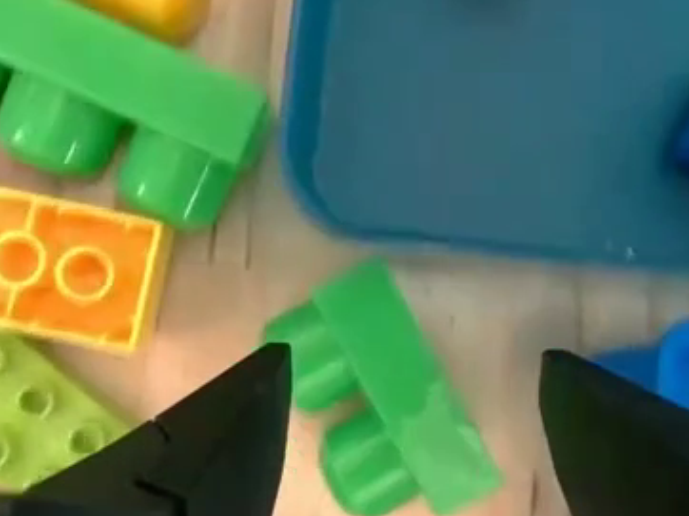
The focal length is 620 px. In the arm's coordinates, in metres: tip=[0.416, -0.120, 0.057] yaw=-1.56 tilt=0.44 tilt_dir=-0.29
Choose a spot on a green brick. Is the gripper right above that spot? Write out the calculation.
Green brick: pixel (387, 387)
Going straight down, the gripper lands at: (377, 353)
Gap right in the image ≈ 0.002 m
Gap up in the image ≈ -0.008 m
Image right, in the arm's axes = (cos(yaw), sin(yaw)) = (cos(-1.56), sin(-1.56)) = (0.011, -1.000)
Image up, in the arm's axes = (-sin(yaw), cos(yaw)) = (1.000, 0.011)
Move = gap right × image right + gap up × image up = 0.002 × (0.011, -1.000) + (-0.008) × (1.000, 0.011) = (-0.008, -0.002) m
New position = tip + move = (0.416, -0.120) + (-0.008, -0.002) = (0.408, -0.122) m
Length of the move = √((-0.008)² + (-0.002)²) = 0.008 m
Lined up (within 0.02 m)? 0.008 < 0.02, so yes
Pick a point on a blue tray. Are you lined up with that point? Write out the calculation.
Blue tray: pixel (585, 130)
Going straight down, the gripper lands at: (377, 353)
Gap right in the image ≈ 0.067 m
Gap up in the image ≈ 0.065 m
Image right, in the arm's axes = (cos(yaw), sin(yaw)) = (cos(-1.56), sin(-1.56)) = (0.011, -1.000)
Image up, in the arm's axes = (-sin(yaw), cos(yaw)) = (1.000, 0.011)
Move = gap right × image right + gap up × image up = 0.067 × (0.011, -1.000) + 0.065 × (1.000, 0.011) = (0.066, -0.066) m
New position = tip + move = (0.416, -0.120) + (0.066, -0.066) = (0.482, -0.186) m
Length of the move = √(0.066² + (-0.066)²) = 0.093 m
Lined up (within 0.02 m)? 0.093 ≥ 0.02, so no
